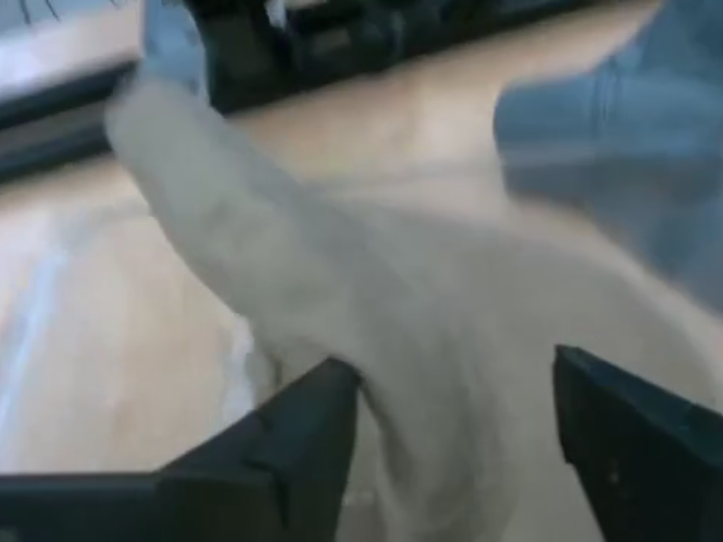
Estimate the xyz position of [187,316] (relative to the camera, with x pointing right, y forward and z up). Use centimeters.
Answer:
(-9.4, 27.6, -2.5)

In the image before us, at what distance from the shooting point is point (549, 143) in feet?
0.764

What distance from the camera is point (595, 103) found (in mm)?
211

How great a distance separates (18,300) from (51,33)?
0.253m

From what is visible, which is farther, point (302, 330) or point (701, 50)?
point (701, 50)

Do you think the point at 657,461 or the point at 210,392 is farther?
the point at 210,392

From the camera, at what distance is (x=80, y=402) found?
0.878 ft

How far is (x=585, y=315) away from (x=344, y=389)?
167 mm

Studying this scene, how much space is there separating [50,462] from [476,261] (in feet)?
0.776

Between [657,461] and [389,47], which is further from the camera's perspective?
[389,47]

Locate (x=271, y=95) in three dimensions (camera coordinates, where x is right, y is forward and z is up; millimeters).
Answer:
(-59, 333, 117)

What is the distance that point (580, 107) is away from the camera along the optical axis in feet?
0.705

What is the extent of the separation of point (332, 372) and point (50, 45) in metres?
0.459

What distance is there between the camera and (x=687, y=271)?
212 millimetres

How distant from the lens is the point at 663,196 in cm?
22.1

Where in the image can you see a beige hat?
(433, 347)

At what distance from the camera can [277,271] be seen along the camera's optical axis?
0.375 feet

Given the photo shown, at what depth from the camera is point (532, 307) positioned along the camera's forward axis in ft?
0.740
